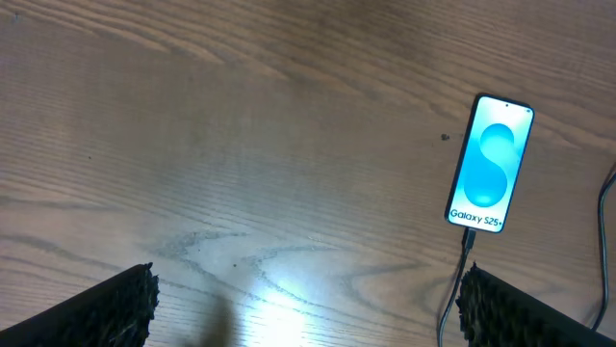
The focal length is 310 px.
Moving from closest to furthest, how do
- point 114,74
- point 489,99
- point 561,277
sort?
point 114,74 → point 489,99 → point 561,277

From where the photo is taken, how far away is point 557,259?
40.6cm

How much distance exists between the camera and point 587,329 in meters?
0.061

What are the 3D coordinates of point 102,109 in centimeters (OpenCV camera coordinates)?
(-22.7, -7.0, 33.8)

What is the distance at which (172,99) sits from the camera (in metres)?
0.344

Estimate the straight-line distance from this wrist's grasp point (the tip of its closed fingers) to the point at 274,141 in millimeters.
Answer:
276

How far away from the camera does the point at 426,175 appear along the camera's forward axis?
37.9cm

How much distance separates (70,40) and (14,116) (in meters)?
0.100

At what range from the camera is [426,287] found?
392mm

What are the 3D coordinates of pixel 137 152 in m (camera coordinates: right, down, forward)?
(-0.193, -0.023, 0.346)

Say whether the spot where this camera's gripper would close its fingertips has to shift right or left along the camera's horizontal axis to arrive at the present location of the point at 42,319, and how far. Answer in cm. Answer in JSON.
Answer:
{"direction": "left", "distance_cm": 5.2}

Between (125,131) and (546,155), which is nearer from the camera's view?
(125,131)

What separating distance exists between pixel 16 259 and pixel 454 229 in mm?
509

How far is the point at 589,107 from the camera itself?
39.0 cm

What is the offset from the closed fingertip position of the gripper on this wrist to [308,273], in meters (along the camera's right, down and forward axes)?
(-0.002, 0.086, 0.281)

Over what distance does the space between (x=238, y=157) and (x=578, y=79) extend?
1.410 ft

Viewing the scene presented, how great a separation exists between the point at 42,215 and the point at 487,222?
516 mm

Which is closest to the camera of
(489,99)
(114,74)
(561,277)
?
(114,74)

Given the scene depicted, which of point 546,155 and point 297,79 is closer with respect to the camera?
point 297,79

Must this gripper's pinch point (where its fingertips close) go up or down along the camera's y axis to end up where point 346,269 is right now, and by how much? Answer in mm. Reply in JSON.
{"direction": "down", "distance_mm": 82}

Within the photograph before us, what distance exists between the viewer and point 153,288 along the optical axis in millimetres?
95

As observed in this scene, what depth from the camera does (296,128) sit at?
0.360 metres

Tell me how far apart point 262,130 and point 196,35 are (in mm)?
125

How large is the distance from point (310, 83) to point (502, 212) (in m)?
0.281

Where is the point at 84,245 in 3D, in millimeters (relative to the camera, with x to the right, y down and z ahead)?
(-256, 81, 350)

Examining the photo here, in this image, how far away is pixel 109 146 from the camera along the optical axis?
0.343 meters

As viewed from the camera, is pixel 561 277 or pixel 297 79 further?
pixel 561 277
